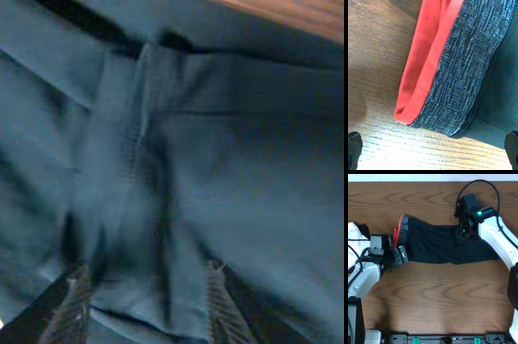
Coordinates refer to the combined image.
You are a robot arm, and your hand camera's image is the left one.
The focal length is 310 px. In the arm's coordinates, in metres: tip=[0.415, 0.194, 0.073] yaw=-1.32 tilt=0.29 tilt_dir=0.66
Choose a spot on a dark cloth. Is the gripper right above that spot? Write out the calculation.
Dark cloth: at (130, 172)
Where the gripper would land: (163, 215)
Gap right in the image ≈ -0.017 m
Gap up in the image ≈ 0.023 m
Image right, in the arm's axes = (cos(yaw), sin(yaw)) = (cos(-1.32), sin(-1.32)) = (0.248, -0.969)
Image up, in the arm's axes = (-sin(yaw), cos(yaw)) = (0.969, 0.248)
Move = gap right × image right + gap up × image up = -0.017 × (0.248, -0.969) + 0.023 × (0.969, 0.248) = (0.018, 0.022) m
New position = tip + move = (0.415, 0.194) + (0.018, 0.022) = (0.433, 0.216) m
Distance to move = √(0.018² + 0.022²) = 0.028 m
Lined up (within 0.02 m)? 0.028 ≥ 0.02, so no
